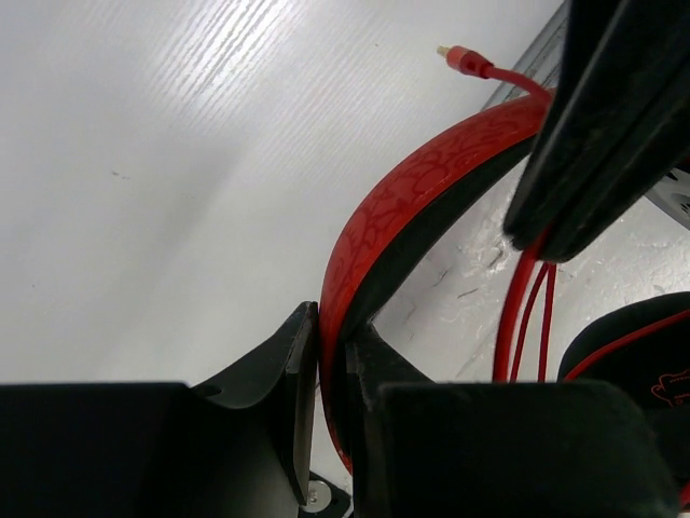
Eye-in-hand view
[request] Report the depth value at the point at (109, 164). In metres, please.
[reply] 0.301 meters
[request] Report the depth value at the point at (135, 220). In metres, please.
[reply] 0.309 meters
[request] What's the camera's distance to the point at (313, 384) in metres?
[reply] 0.129 meters
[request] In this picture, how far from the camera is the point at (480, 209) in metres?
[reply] 0.338 meters
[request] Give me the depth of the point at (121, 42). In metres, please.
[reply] 0.290 meters
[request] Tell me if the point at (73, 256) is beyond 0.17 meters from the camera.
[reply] yes
